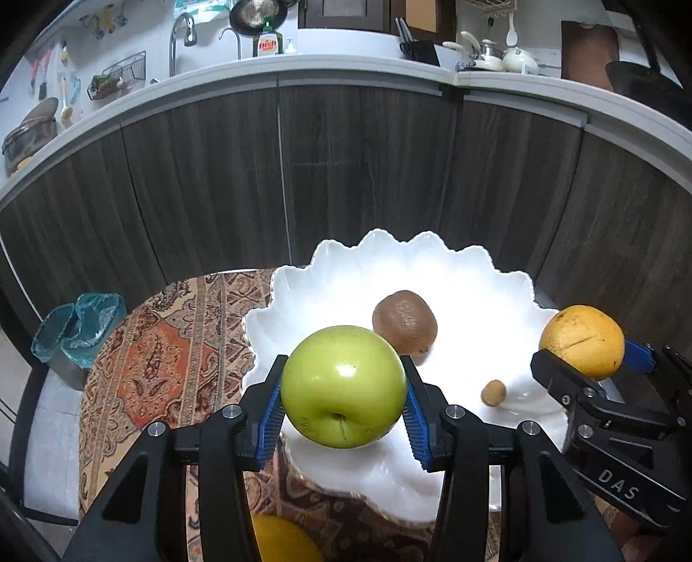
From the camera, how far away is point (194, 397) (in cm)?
20.4

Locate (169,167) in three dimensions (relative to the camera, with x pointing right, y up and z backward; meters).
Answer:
(-0.414, 0.302, -0.483)

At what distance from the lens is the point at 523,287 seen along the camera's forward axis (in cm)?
23.4

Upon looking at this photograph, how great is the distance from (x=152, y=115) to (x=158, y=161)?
0.121 m

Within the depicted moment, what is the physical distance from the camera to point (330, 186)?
2.036ft

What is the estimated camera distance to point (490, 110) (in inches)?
15.93

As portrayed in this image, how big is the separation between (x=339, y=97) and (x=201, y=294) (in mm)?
501

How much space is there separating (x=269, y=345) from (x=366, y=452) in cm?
11.2

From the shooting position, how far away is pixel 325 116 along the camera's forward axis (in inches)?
19.72

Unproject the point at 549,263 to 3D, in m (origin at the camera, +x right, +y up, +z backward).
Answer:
(0.373, 0.054, -0.373)

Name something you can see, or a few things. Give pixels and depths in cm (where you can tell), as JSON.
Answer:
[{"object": "white scalloped bowl", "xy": [389, 268], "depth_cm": 29.8}, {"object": "patterned cloth", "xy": [160, 355], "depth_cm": 23.4}, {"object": "small tan fruit", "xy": [493, 392], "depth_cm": 19.1}, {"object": "green apple", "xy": [344, 385], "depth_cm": 7.7}, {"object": "teal bin", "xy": [78, 329]}, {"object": "yellow fruit", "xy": [281, 541]}]

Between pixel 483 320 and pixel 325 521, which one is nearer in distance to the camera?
pixel 325 521

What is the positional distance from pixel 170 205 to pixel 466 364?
0.701 metres

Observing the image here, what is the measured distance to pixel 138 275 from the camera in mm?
637

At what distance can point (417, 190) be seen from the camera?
670mm

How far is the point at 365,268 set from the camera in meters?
0.292

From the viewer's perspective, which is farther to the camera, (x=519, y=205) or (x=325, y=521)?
(x=519, y=205)

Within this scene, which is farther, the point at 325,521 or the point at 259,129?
the point at 259,129
